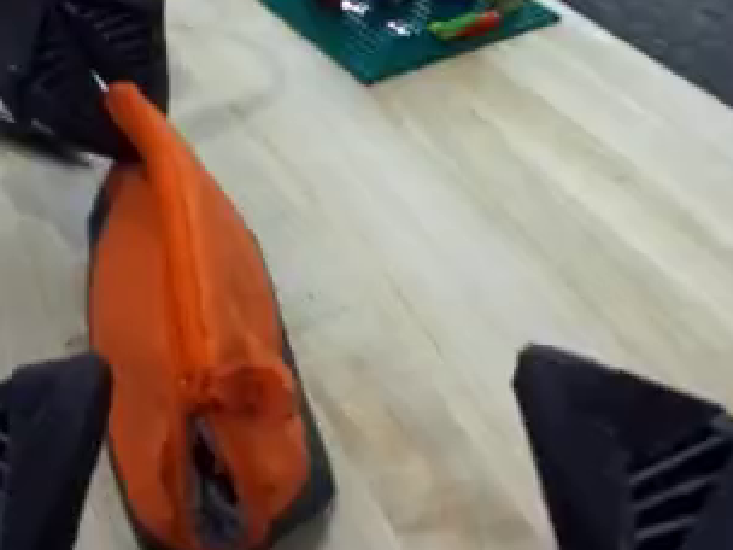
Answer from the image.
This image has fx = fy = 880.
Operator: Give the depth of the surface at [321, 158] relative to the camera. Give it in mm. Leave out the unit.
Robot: 516
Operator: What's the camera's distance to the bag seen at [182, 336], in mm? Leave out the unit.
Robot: 290
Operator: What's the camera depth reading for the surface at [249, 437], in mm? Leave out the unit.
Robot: 288
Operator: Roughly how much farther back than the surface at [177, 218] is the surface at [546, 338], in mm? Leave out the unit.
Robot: 69
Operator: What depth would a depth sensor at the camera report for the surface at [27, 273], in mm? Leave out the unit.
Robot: 445
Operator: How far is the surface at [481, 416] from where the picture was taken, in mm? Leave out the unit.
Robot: 363
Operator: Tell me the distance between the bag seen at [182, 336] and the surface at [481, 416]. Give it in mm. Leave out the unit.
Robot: 136
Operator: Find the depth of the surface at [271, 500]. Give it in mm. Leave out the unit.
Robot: 294
